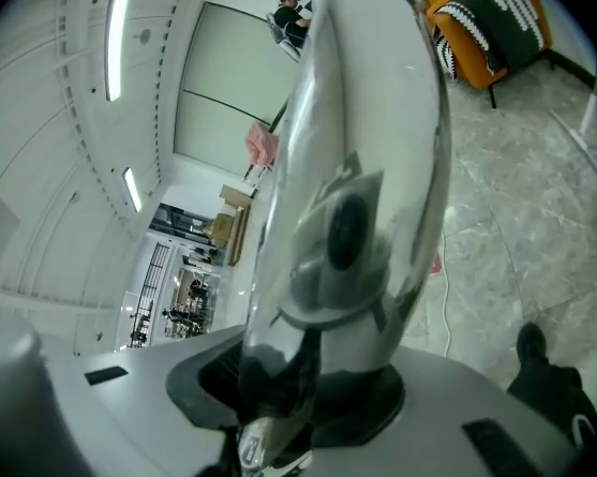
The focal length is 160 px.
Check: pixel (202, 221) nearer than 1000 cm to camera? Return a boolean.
true
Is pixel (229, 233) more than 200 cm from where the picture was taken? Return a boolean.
true
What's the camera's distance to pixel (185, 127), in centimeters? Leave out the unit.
283.7
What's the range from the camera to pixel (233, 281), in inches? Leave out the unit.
154.2
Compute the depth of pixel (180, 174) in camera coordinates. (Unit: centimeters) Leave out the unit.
384.6
